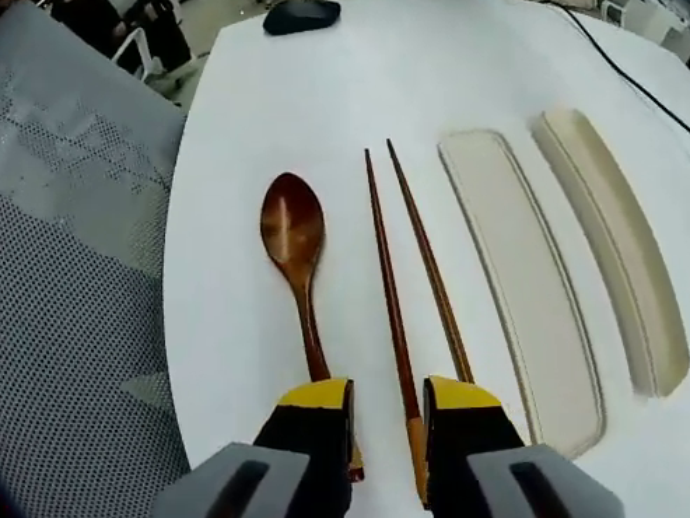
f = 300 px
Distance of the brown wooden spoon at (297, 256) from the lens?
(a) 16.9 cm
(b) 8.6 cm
(a) 16.9 cm
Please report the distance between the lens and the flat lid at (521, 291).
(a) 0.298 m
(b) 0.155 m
(b) 0.155 m
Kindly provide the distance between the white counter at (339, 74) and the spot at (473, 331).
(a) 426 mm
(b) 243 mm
(b) 243 mm
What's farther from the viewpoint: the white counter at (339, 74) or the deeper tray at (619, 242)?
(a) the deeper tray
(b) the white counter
(b) the white counter
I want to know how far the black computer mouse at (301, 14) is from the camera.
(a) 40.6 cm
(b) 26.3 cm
(b) 26.3 cm
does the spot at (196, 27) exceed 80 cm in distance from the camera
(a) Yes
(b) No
(a) Yes
